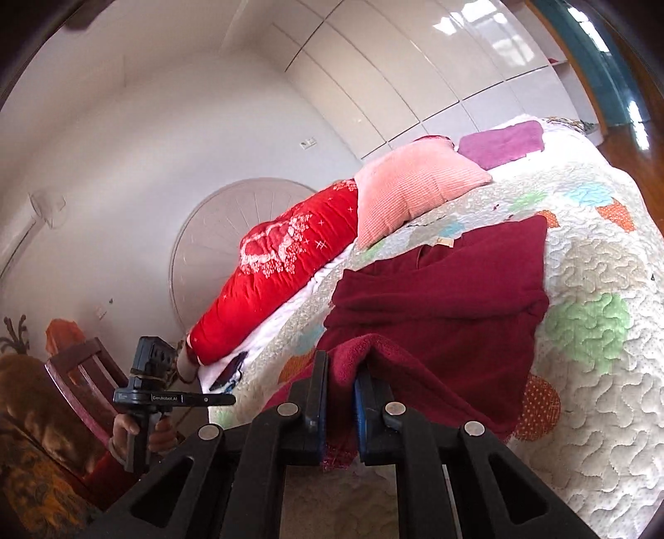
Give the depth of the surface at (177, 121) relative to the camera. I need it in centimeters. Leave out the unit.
143.8

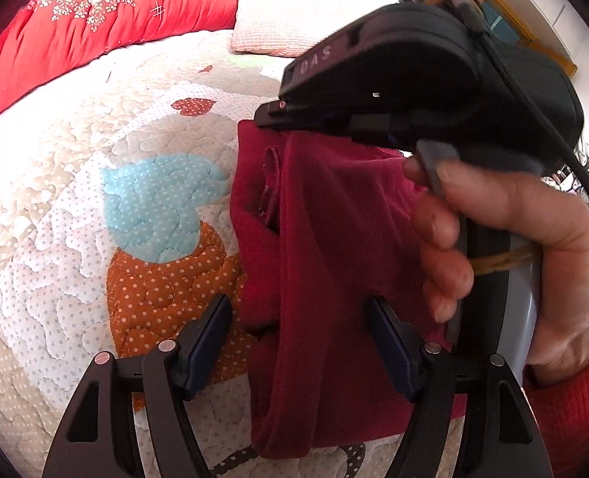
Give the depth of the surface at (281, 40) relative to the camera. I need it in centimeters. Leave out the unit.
30.2

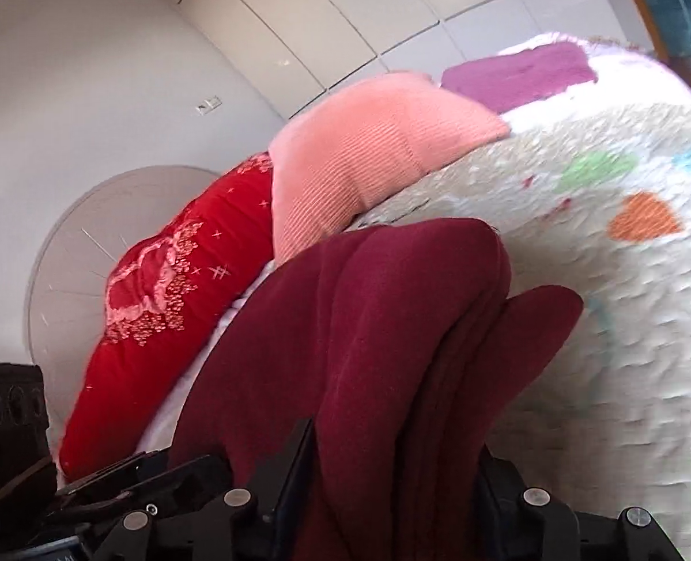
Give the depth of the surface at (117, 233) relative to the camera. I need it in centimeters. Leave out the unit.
143.8

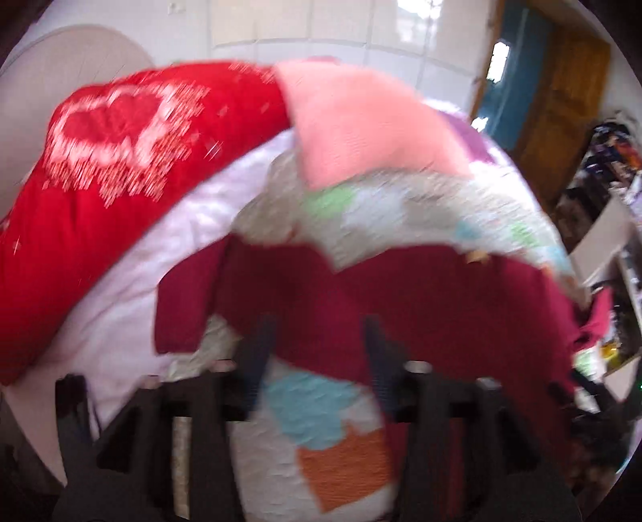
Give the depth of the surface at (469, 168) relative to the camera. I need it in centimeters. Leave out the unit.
45.6

